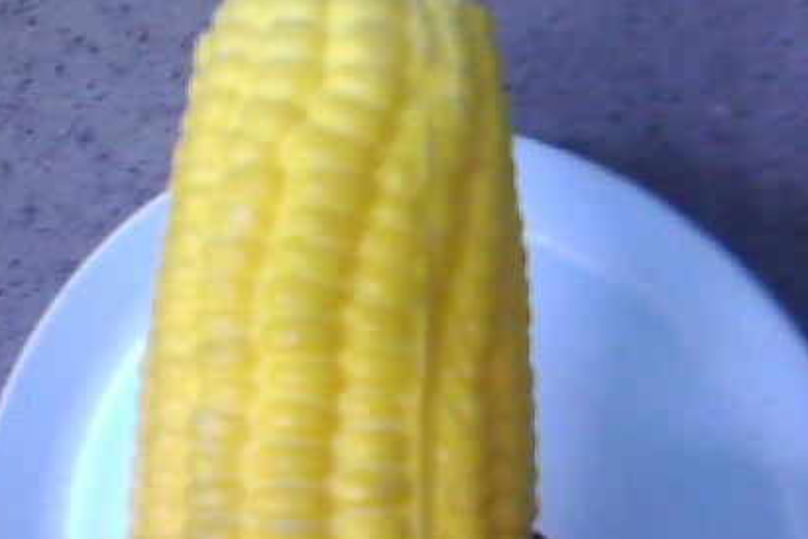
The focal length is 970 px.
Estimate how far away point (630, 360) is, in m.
0.184
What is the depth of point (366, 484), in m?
0.090
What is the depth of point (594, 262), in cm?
18.2
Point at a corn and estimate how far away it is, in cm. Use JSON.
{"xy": [333, 526], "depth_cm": 8.8}
